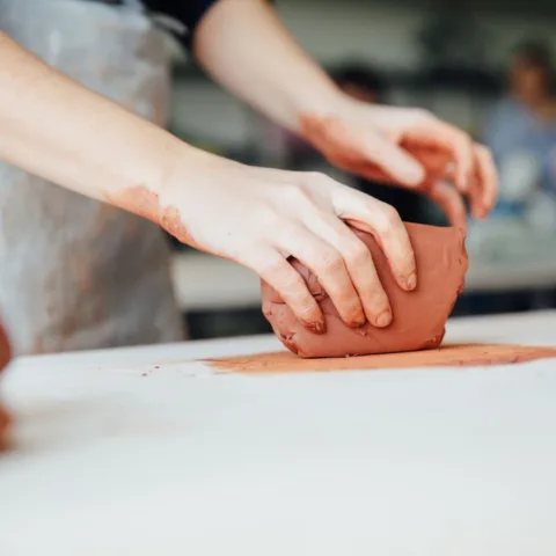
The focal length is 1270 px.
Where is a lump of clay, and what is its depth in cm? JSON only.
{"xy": [405, 305], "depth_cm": 79.5}
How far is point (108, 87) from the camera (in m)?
1.047
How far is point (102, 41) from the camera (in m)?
1.038
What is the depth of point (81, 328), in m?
1.029
